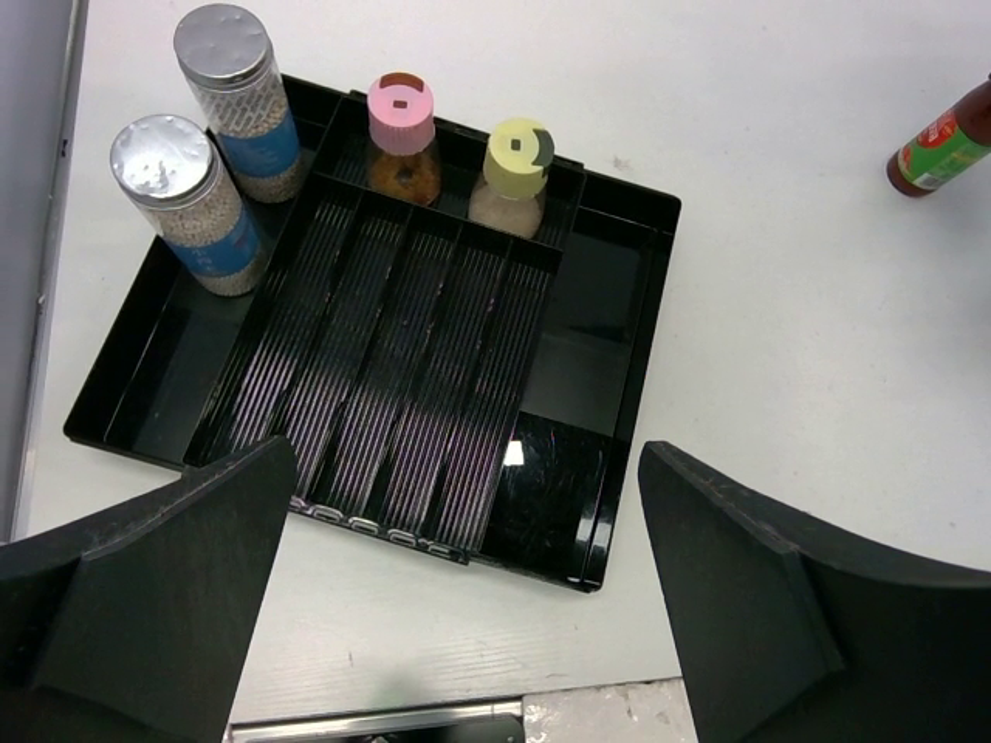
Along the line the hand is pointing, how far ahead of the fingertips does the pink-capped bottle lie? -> Something like 33.5 cm.
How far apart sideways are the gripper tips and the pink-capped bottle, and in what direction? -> Roughly 6.0 cm to the left.
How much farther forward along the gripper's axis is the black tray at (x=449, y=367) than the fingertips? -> Roughly 22.9 cm ahead of the tips.
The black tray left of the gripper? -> yep
